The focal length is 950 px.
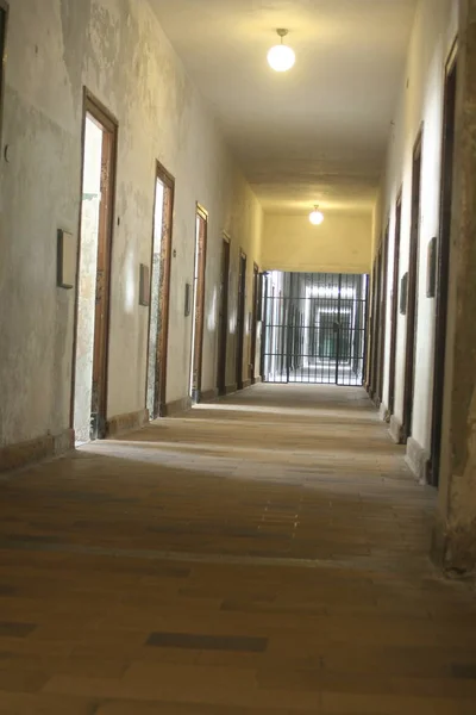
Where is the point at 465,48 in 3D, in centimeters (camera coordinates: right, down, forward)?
(78, -105, 324)

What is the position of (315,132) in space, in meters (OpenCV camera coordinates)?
(1.08, -3.12, 13.24)

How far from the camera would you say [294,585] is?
3082 mm

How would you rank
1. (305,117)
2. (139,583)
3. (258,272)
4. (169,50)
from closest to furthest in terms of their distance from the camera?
(139,583), (169,50), (305,117), (258,272)

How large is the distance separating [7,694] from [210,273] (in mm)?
11081

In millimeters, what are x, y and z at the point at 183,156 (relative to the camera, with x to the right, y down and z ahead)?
(-604, -2236, 10609)

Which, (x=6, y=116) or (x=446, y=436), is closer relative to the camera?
(x=446, y=436)

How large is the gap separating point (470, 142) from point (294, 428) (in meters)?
5.94

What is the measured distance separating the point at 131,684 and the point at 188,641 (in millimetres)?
348

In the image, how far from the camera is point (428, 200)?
6527 millimetres

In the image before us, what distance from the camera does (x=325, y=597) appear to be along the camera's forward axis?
295cm

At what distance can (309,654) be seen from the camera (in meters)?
2.37

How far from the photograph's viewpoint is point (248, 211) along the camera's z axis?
17.4 m

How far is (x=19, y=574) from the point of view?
10.0ft

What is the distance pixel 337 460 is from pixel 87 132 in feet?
11.6

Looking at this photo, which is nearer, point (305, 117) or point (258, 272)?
point (305, 117)

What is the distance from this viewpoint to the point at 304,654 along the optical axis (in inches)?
93.1

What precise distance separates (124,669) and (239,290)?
14656mm

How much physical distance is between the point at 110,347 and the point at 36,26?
2.75 meters

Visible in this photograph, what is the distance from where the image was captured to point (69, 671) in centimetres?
218

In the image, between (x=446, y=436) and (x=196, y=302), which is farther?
(x=196, y=302)

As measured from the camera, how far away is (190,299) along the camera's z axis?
11.3 meters

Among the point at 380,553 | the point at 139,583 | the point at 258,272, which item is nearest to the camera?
the point at 139,583
